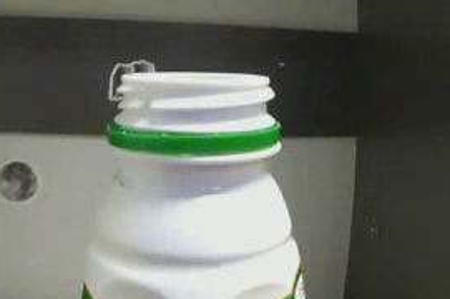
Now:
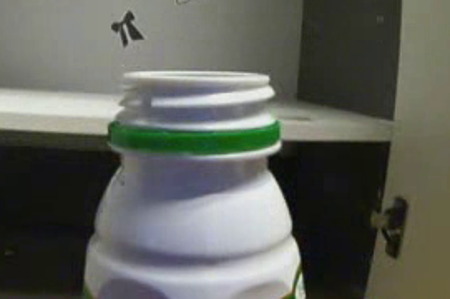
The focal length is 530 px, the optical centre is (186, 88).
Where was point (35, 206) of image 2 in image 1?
out of view
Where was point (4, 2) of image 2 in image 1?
out of view
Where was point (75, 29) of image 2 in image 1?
[50, 251]
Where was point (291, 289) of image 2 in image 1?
on the gripper
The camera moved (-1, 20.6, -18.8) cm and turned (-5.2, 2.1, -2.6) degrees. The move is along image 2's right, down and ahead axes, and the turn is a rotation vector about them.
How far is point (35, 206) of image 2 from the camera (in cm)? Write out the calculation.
Same point in image 1: out of view, so can't triangulate
Depth ≈ 63.3 cm
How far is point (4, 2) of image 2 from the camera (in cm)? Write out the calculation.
Same point in image 1: out of view, so can't triangulate
Depth ≈ 62.9 cm
